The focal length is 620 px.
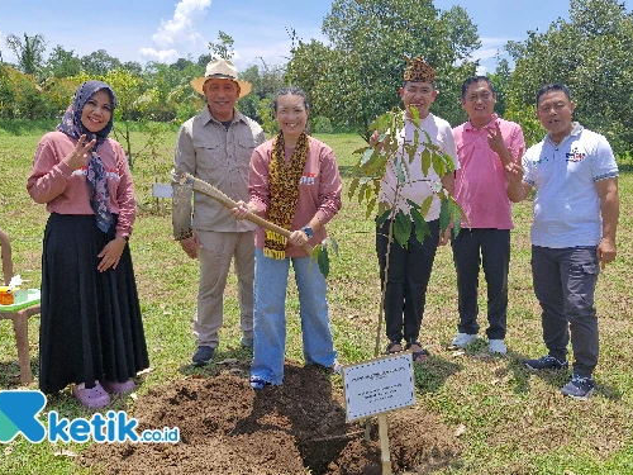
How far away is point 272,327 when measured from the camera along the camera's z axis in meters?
3.94

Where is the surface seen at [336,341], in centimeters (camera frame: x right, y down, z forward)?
(16, 84, 507)

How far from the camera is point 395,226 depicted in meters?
3.41

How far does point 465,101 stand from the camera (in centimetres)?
449

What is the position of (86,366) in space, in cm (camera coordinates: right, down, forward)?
(-141, 79, 389)

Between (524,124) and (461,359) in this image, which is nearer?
(461,359)

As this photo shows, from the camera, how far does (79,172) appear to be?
371cm

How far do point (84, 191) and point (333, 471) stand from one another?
2.15m

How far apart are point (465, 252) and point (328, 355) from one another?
1303 mm

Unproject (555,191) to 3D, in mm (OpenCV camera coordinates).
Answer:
(1550, -296, 3994)

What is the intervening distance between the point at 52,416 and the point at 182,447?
91cm

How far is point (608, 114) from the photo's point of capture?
18700mm

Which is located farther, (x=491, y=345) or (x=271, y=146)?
(x=491, y=345)

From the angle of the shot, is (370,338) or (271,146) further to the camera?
(370,338)

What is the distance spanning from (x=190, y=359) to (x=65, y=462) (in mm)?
1454

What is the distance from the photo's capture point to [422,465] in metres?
3.27

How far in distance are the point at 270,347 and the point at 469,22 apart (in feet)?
224

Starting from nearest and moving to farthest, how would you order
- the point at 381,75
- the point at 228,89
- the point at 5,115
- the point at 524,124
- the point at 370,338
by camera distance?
1. the point at 228,89
2. the point at 370,338
3. the point at 524,124
4. the point at 381,75
5. the point at 5,115

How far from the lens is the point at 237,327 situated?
5382 mm

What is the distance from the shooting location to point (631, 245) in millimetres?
8846

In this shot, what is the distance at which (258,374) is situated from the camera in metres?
4.00

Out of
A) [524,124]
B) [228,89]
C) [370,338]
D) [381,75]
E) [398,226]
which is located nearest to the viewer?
[398,226]

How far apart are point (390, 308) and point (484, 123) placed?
59.5 inches
